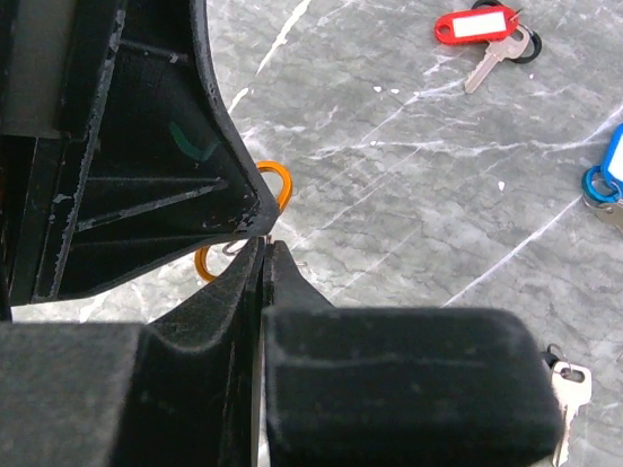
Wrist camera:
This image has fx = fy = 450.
Let me check the distance from the blue key tag seen at (617, 175) to the metal key seen at (512, 46). Measure in centimeters. A rough figure will do. Return JSON.
Answer:
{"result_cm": 10}
how long the red key tag seen at (482, 24) in real life
Measure in centimeters. A rough figure will do. Return JSON.
Answer:
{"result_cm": 5}
What distance separates the red key tag seen at (482, 24) from the camera, in centimeters? A rough figure will do. Return JSON.
Answer:
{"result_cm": 27}
For this image, determine the depth of the blue key tag seen at (617, 175). Measure in centimeters. A rough figure will do. Return JSON.
Answer:
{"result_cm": 25}
